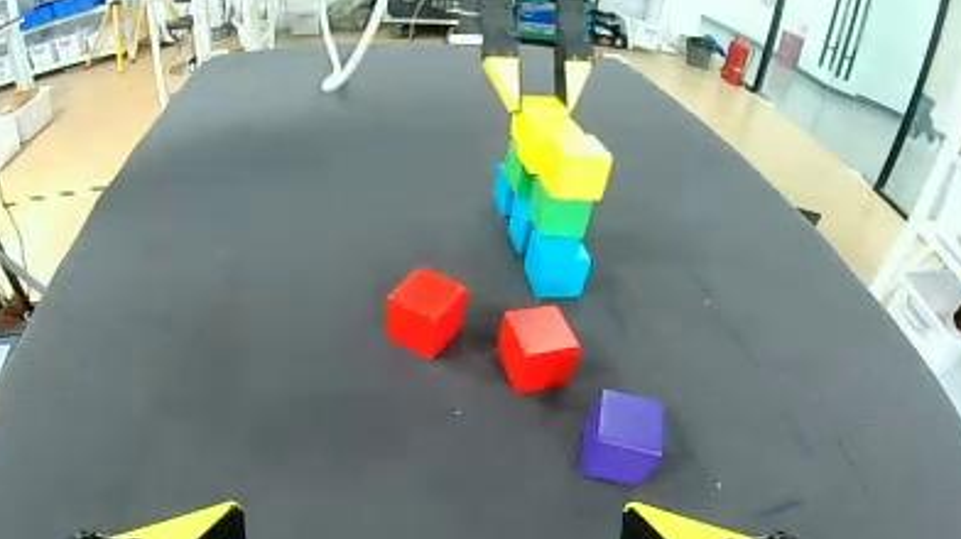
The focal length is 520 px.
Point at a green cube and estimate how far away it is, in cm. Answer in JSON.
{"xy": [560, 219], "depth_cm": 29.3}
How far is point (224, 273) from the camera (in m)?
0.30
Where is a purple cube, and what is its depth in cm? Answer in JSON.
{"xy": [623, 432], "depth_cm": 20.7}
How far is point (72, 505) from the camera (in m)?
0.18
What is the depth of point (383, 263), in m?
0.32
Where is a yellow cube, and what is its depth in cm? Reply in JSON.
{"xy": [579, 170], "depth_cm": 27.0}
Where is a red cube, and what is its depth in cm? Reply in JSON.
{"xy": [538, 346], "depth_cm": 24.0}
